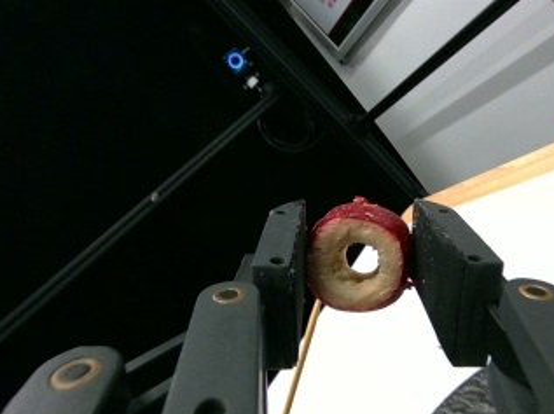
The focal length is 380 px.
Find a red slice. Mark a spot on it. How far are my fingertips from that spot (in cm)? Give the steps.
Where the fingertips would meet: pixel (357, 231), depth ≈ 11.2 cm
Red slice: pixel (360, 222), depth ≈ 8.4 cm
Ahead = object depth − fingertip depth = 8.4 − 11.2 = -2.8 cm
Right of the fingertips ≈ -0.2 cm
Down from the fingertips ≈ -0.4 cm
Distance = √(ahead² + right² + down²) = √((-2.8)² + (-0.2)² + (-0.4)²) = 2.8 cm
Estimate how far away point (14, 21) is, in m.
1.140
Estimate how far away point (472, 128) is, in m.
1.525
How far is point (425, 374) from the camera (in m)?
0.282
